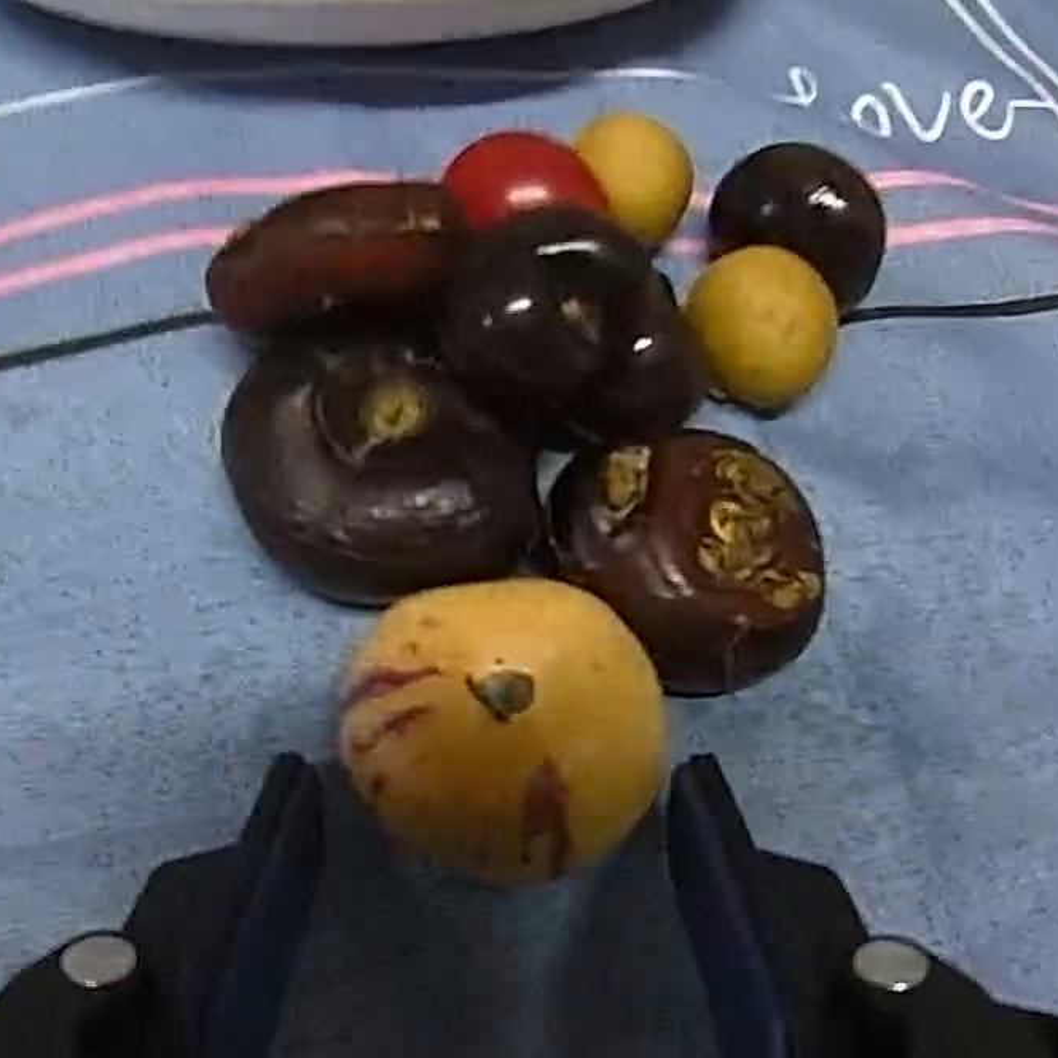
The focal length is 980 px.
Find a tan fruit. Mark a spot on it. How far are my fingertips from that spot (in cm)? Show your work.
Where the fingertips would meet: at (489, 782), depth ≈ 13.1 cm
Tan fruit: at (502, 736), depth ≈ 11.2 cm
Forward = object depth − fingertip depth = 11.2 − 13.1 = -1.9 cm
Right of the fingertips ≈ 0.2 cm
Down from the fingertips ≈ -1.0 cm
Total distance = √(forward² + right² + down²) = √((-1.9)² + 0.2² + (-1.0)²) = 2.2 cm
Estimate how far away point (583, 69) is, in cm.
21.0
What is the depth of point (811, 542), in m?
0.141
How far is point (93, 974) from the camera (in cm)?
7.3
